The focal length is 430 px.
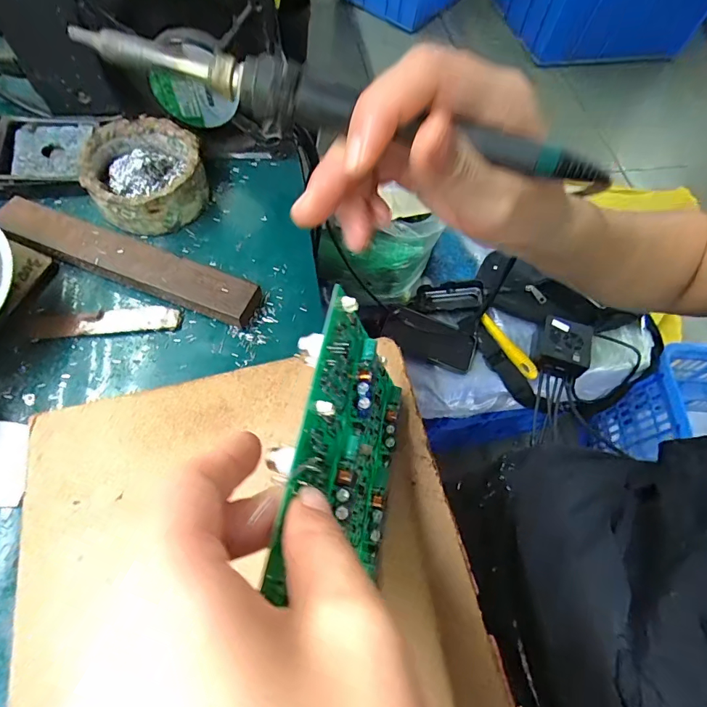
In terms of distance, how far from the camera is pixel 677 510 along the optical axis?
0.252 metres

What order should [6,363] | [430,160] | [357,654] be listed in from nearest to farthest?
[357,654]
[430,160]
[6,363]

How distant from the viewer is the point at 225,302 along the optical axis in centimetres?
28.3

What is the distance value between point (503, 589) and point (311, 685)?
0.391 m

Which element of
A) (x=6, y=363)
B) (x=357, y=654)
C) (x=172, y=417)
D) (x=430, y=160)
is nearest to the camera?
(x=357, y=654)

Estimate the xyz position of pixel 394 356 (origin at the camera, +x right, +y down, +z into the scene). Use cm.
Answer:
(2.5, 0.2, 26.7)

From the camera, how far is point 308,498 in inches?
5.35

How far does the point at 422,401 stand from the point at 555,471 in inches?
10.45

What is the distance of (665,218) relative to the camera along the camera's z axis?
29.4cm

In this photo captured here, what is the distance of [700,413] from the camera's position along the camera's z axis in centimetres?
111.4

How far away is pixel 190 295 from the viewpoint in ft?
0.930

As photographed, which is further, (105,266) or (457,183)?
(105,266)

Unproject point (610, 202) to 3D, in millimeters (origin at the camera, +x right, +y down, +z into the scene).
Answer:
(757, -445, 1265)

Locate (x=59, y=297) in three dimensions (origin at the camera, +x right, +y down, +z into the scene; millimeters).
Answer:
(-204, -38, 298)

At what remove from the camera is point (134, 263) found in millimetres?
293

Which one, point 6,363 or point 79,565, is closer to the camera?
point 79,565

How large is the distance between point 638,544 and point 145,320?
0.392 metres

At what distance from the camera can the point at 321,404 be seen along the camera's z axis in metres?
0.153

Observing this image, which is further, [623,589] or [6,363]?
[623,589]

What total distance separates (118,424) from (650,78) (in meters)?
2.671

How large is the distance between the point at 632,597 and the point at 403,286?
453mm

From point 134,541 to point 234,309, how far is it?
143 mm

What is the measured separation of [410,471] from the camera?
238 mm
